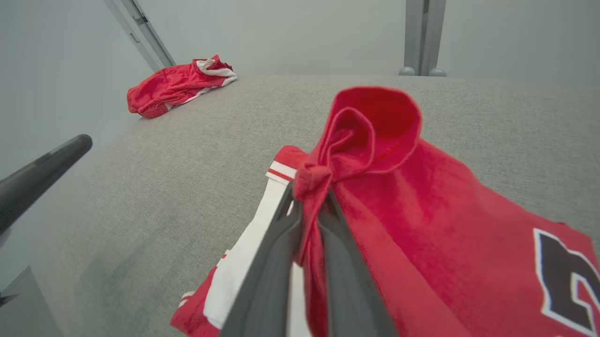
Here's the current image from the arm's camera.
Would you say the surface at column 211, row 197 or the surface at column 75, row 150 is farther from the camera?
The surface at column 211, row 197.
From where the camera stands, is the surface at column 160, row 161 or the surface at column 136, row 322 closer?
The surface at column 136, row 322.
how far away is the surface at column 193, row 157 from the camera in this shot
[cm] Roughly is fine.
32 cm.
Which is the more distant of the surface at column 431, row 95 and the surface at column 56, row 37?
The surface at column 56, row 37.
